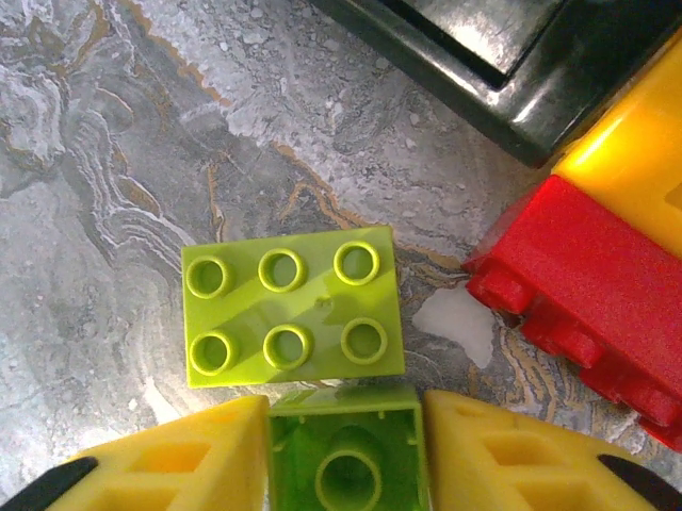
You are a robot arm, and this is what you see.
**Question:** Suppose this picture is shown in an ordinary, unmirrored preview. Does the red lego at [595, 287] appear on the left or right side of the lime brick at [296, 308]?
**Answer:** Right.

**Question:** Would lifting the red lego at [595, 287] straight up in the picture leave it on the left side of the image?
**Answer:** No.

